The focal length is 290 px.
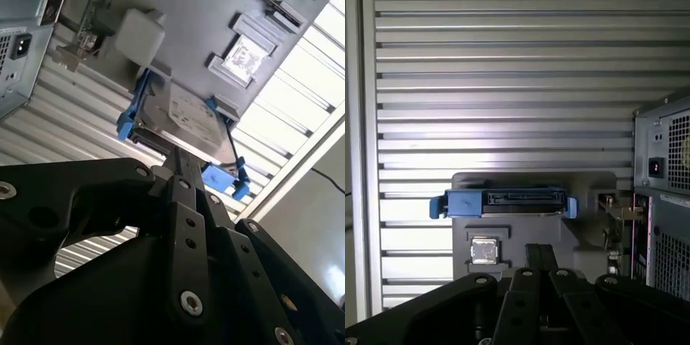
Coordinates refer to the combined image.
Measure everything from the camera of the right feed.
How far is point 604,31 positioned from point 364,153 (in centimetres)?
35.7

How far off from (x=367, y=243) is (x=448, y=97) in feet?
0.74

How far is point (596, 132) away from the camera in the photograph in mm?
376

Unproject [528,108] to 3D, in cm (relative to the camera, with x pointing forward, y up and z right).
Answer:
(37.4, 8.4, 1.5)

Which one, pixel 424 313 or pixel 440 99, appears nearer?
pixel 424 313

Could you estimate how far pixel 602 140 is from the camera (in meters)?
0.38

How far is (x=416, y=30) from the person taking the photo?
37.0cm

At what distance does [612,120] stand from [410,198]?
0.29 meters

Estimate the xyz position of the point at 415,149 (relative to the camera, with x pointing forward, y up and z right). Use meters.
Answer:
(0.378, 0.030, -0.136)

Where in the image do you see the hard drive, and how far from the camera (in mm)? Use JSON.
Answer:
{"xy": [503, 203], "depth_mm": 225}

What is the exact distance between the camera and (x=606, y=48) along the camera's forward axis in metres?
0.37

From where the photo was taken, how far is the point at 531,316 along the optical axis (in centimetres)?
8.3

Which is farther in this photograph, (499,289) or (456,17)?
(456,17)

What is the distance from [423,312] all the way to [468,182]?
0.29 meters

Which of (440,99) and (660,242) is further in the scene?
(440,99)

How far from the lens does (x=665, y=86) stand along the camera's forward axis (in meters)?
0.37

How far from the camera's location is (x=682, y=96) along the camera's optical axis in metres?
0.26

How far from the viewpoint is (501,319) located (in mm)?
81
